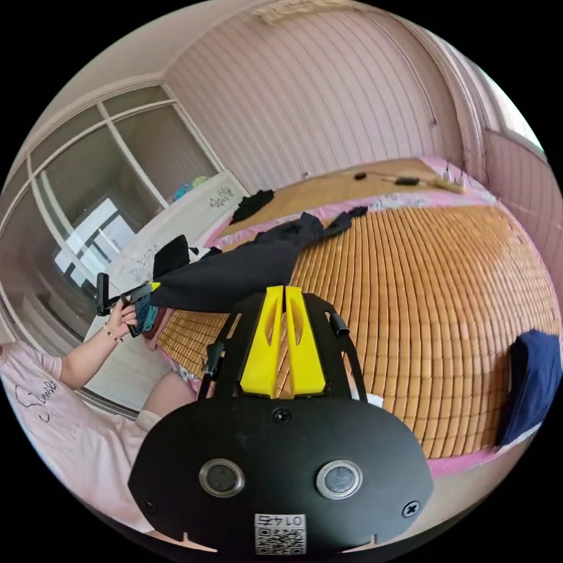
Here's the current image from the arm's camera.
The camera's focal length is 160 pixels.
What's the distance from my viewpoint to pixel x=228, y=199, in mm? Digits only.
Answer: 1690
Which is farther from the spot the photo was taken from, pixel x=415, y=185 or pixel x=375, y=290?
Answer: pixel x=415, y=185
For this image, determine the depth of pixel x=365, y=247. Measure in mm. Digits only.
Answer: 482
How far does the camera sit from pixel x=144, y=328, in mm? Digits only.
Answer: 653
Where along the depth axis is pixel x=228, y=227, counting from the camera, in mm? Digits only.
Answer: 1459
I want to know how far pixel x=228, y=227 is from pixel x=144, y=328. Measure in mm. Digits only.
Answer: 1140
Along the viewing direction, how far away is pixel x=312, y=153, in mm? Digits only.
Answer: 1236
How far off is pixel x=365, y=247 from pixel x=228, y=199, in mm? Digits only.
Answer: 1740
